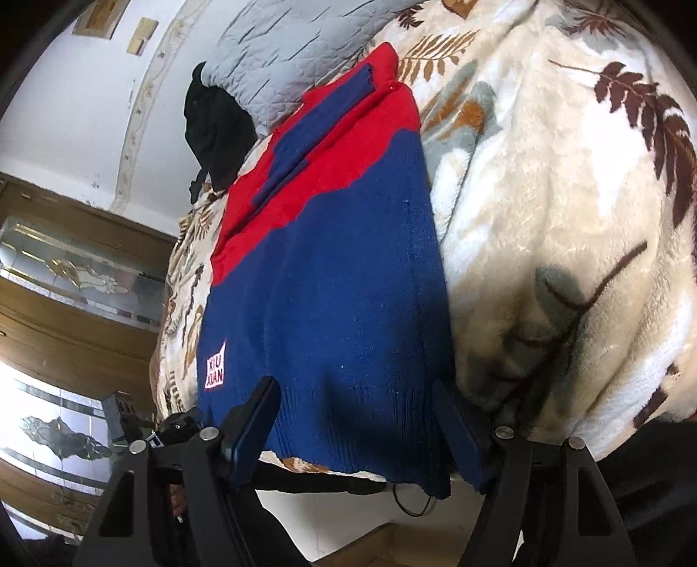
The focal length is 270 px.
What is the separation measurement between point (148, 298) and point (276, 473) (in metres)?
1.27

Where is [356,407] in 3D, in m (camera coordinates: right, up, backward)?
(0.001, -0.053, -0.136)

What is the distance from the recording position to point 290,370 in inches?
7.15

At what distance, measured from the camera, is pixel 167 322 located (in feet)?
2.49

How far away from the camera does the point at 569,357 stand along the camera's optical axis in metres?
0.07

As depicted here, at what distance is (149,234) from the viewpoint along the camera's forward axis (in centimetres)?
118.6

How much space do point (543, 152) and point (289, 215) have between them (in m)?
0.23

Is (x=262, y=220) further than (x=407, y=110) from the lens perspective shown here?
Yes

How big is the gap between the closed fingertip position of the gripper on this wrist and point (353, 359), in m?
0.01

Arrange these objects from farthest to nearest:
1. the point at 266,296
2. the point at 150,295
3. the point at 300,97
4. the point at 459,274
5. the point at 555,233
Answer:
the point at 150,295 → the point at 300,97 → the point at 266,296 → the point at 459,274 → the point at 555,233

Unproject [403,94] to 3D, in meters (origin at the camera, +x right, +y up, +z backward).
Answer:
(0.046, 0.196, -0.186)

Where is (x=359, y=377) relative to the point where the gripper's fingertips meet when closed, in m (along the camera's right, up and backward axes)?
(0.002, 0.000, -0.008)

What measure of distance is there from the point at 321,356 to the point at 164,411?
718 mm

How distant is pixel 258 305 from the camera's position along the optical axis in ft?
0.81

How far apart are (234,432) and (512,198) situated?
13.7 centimetres

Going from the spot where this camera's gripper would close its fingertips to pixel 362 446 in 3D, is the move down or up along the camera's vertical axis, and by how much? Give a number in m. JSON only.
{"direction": "down", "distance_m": 0.040}

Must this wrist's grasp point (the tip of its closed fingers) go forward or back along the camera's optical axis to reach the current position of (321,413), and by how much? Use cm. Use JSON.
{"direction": "forward", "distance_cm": 2.5}

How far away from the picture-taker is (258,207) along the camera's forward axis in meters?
0.35

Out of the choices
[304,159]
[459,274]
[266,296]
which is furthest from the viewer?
[304,159]

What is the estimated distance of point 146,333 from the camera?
110.7cm

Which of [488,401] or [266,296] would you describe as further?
[266,296]

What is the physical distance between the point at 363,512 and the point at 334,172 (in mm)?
723

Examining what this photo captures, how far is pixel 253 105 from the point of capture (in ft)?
1.34

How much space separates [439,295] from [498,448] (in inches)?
2.73

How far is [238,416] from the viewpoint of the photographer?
83 millimetres

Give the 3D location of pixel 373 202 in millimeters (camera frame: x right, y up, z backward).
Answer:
(13, 67, -161)

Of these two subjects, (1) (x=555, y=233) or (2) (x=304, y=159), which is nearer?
(1) (x=555, y=233)
